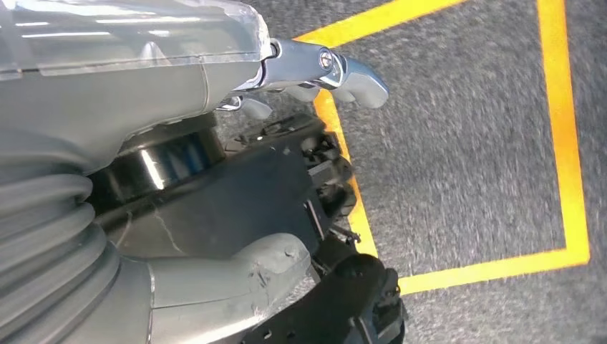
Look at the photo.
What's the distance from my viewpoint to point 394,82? 0.695 m
